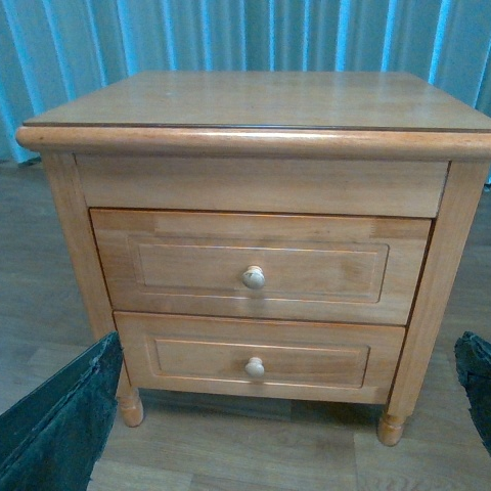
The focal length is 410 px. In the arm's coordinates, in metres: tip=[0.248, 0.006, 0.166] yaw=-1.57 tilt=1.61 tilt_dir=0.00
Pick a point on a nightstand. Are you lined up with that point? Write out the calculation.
Nightstand: pixel (268, 236)
Going straight down, the gripper lands: below the image
Gap right in the image ≈ 0.011 m
Gap up in the image ≈ 0.324 m
Image right, in the arm's axes = (cos(yaw), sin(yaw)) = (cos(-1.57), sin(-1.57)) = (0.001, -1.000)
Image up, in the arm's axes = (-sin(yaw), cos(yaw)) = (1.000, 0.001)
Move = gap right × image right + gap up × image up = 0.011 × (0.001, -1.000) + 0.324 × (1.000, 0.001) = (0.324, -0.011) m
Goal = tip + move = (0.248, 0.006) + (0.324, -0.011) = (0.572, -0.005) m
Length of the move = √(0.324² + (-0.011)²) = 0.324 m
Lined up (within 0.02 m)? 0.324 ≥ 0.02, so no
